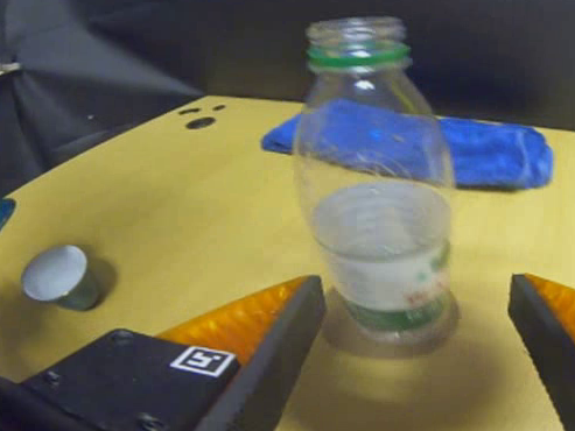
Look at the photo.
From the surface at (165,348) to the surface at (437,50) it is 53 cm.
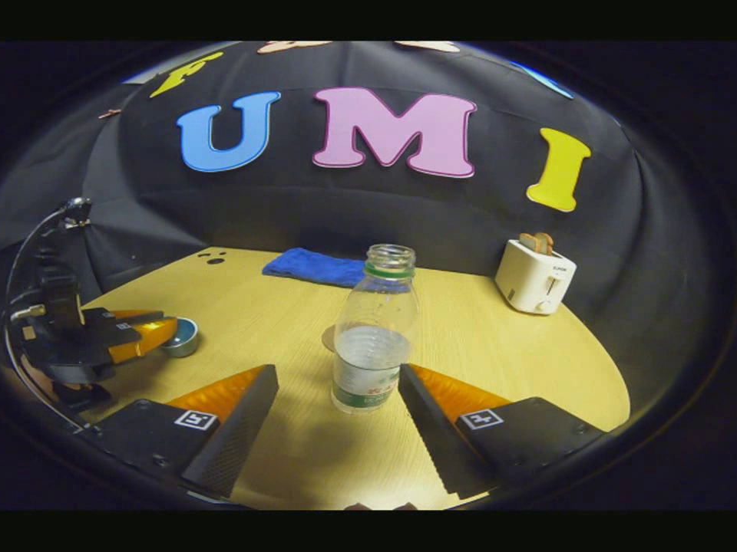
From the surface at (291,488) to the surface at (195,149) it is 90 cm.
